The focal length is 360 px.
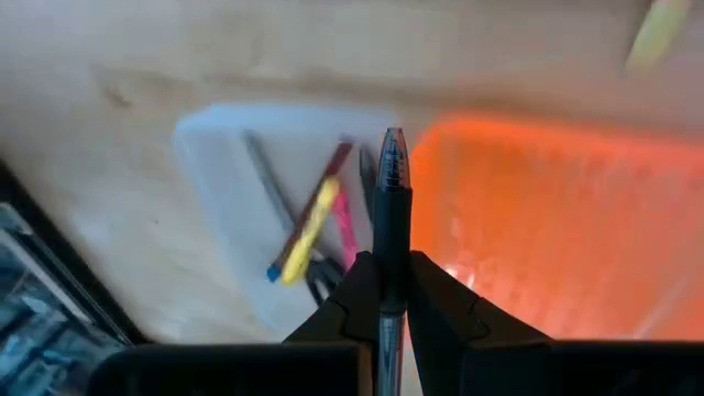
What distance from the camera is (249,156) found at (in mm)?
228

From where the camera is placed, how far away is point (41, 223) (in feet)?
1.303

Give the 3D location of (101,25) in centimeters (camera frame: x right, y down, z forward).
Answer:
(-14.4, -10.0, 20.0)

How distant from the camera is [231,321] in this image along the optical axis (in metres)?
0.404

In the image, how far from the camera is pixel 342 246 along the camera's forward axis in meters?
0.253

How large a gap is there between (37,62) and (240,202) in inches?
6.30

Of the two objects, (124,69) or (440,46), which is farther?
(124,69)

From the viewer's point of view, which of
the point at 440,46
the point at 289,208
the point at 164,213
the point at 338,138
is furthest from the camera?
the point at 164,213

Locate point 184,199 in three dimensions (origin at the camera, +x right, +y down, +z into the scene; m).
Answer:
(-0.135, -0.002, 0.281)

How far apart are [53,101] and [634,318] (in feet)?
1.367

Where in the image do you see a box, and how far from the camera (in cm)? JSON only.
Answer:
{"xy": [237, 198], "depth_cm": 25.9}

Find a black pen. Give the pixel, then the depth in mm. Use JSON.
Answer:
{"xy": [393, 209], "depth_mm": 93}

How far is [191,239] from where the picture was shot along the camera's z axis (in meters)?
0.316

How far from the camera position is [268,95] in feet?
0.640

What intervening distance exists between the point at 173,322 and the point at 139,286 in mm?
74

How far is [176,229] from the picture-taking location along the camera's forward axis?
0.314 meters

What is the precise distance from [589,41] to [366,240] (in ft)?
0.534

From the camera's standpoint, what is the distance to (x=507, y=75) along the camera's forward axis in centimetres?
15.2

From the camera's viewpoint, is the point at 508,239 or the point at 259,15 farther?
the point at 508,239
